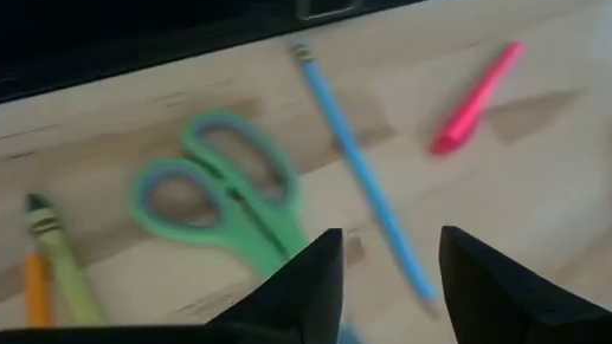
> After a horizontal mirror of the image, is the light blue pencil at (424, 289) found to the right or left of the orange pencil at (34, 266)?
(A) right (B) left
B
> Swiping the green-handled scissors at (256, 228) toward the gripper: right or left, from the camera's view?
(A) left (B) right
B
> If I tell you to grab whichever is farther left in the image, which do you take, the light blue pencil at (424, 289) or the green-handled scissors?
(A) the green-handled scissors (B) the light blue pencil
A
